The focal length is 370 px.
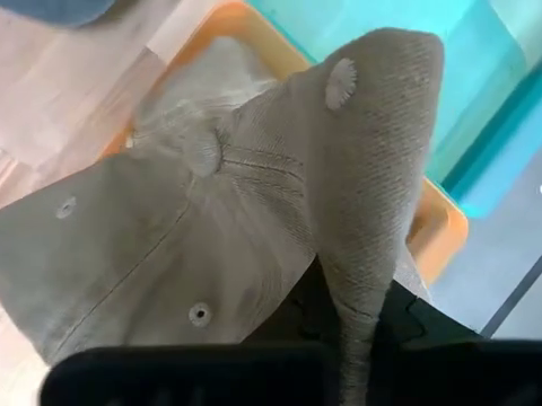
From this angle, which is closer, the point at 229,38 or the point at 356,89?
the point at 356,89

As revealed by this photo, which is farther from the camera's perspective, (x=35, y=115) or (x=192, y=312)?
(x=35, y=115)

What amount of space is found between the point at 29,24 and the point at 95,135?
77mm

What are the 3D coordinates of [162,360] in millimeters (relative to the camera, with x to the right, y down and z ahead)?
(-10, 15, 36)

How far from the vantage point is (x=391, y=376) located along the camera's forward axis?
0.196 ft

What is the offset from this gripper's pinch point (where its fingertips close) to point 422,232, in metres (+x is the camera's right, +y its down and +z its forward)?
(0.111, 0.007, 0.201)

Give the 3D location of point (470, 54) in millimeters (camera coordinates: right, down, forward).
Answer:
(186, -139, 324)

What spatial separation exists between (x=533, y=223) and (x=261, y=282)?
1843 millimetres

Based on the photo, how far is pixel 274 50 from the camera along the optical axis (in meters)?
0.226

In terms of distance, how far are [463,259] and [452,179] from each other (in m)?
1.349

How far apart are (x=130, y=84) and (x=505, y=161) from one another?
31.3cm

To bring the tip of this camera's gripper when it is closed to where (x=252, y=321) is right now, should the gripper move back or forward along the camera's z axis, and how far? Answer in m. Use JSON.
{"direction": "forward", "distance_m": 0.033}

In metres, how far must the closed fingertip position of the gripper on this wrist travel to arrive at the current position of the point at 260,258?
0.042

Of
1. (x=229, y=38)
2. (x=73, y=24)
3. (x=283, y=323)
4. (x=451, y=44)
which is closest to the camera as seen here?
(x=283, y=323)

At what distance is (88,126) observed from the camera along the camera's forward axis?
0.897 feet

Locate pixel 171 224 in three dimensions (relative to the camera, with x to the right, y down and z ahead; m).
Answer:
(-0.041, 0.009, 0.157)

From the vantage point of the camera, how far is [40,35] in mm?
255

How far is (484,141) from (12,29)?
383 millimetres

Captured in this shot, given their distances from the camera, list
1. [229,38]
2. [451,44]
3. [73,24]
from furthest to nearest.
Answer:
[451,44] → [73,24] → [229,38]

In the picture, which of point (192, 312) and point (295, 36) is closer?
point (192, 312)

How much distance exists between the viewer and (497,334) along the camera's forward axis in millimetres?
1647

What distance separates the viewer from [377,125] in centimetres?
7.3

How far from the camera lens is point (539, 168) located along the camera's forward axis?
4.849 ft

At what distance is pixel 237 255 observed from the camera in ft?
0.477

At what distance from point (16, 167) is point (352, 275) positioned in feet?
0.891

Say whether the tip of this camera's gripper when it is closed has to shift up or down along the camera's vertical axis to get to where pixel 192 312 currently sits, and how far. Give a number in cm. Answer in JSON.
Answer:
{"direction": "down", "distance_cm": 2.5}

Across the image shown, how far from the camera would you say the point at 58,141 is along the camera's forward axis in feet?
0.890
